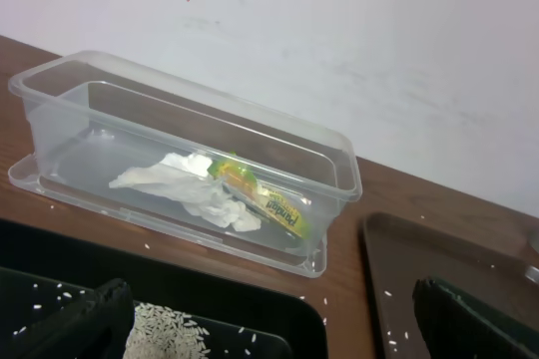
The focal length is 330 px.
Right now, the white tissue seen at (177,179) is 226 mm from the gripper tips.
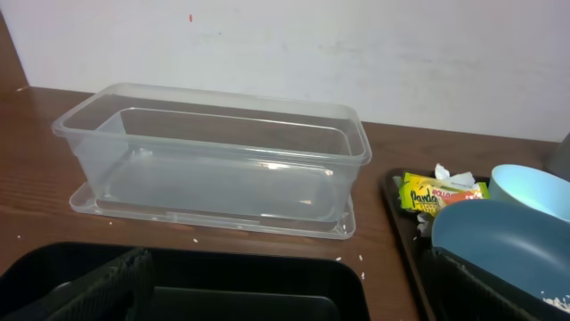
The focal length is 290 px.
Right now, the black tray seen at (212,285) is 189 mm from the gripper tips.
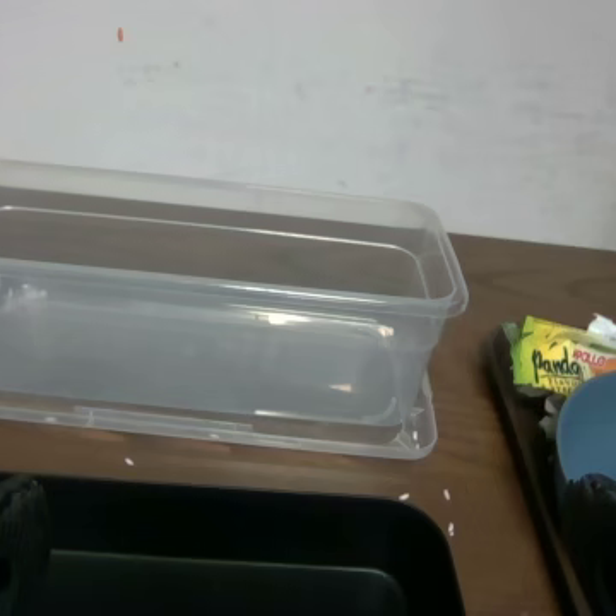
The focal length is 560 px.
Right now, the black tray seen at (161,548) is 189 mm from the gripper tips.
